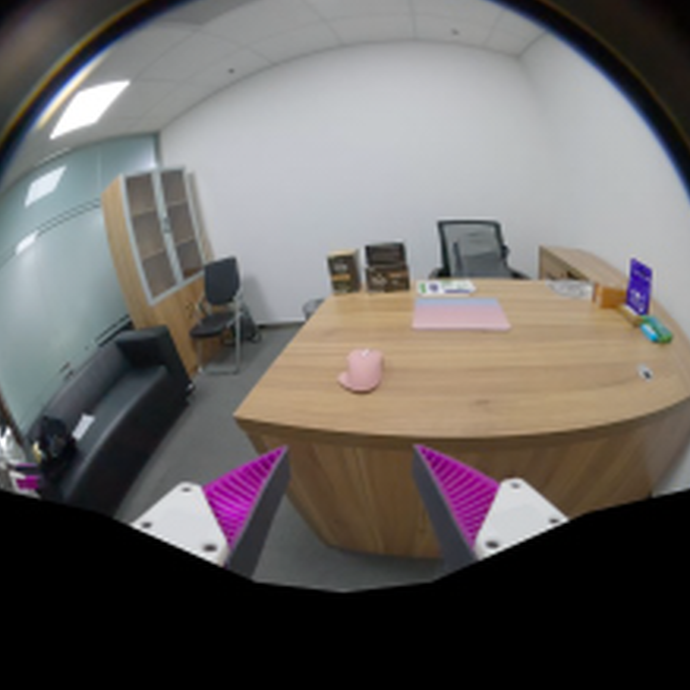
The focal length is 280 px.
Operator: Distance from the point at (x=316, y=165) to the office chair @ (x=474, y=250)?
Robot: That's roughly 136 cm.
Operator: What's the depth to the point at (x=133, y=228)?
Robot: 145 cm or so.
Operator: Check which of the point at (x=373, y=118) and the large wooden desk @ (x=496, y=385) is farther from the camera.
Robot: That's the point at (x=373, y=118).
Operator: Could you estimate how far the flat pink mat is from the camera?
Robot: 73 cm.
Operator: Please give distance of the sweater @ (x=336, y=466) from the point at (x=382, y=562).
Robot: I can't find the sweater in this picture.
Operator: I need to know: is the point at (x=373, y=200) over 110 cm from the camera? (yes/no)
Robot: yes
